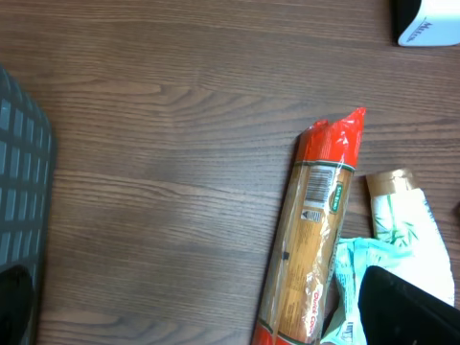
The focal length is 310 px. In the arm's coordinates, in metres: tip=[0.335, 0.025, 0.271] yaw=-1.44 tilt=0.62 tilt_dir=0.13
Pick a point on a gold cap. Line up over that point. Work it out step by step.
Gold cap: pixel (388, 182)
Spot straight below the gripper: (190, 239)
Offset right in the picture: about 0.222 m
Offset up in the picture: about 0.067 m
Picture right, in the arm's axes = (cos(yaw), sin(yaw)) = (cos(-1.44), sin(-1.44)) = (0.130, -0.991)
Picture up, in the arm's axes = (-sin(yaw), cos(yaw)) = (0.991, 0.130)
Move = offset right * picture right + offset up * picture up = 0.222 * (0.130, -0.991) + 0.067 * (0.991, 0.130) = (0.095, -0.211) m
New position = tip + move = (0.335, 0.025) + (0.095, -0.211) = (0.430, -0.186) m
Length of the move = sqrt(0.095^2 + (-0.211)^2) = 0.231 m
Lined up before moving (within 0.02 m)? 0.231 >= 0.02, so no
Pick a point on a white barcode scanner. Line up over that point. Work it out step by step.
White barcode scanner: pixel (437, 23)
Spot straight below the gripper: (190, 239)
Offset right in the picture: about 0.283 m
Offset up in the picture: about 0.250 m
Picture right, in the arm's axes = (cos(yaw), sin(yaw)) = (cos(-1.44), sin(-1.44)) = (0.130, -0.991)
Picture up, in the arm's axes = (-sin(yaw), cos(yaw)) = (0.991, 0.130)
Move = offset right * picture right + offset up * picture up = 0.283 * (0.130, -0.991) + 0.250 * (0.991, 0.130) = (0.285, -0.248) m
New position = tip + move = (0.335, 0.025) + (0.285, -0.248) = (0.620, -0.223) m
Length of the move = sqrt(0.285^2 + (-0.248)^2) = 0.378 m
Lined up before moving (within 0.02 m)? 0.378 >= 0.02, so no
